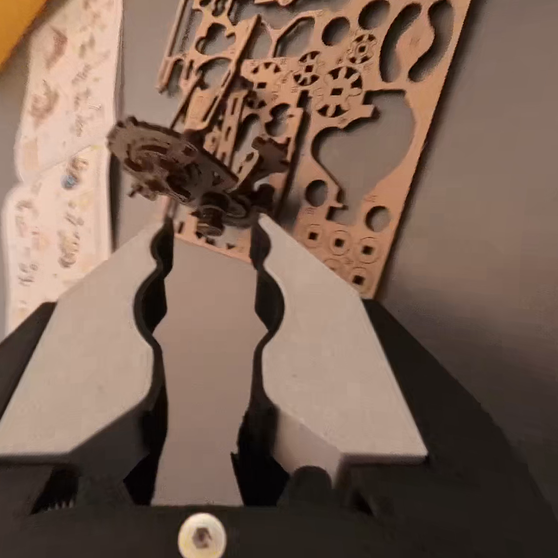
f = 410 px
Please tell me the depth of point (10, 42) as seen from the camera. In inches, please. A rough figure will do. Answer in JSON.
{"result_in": 14}

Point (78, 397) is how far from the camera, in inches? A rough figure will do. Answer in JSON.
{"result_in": 3}

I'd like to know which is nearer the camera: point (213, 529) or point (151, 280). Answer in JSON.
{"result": "point (213, 529)"}

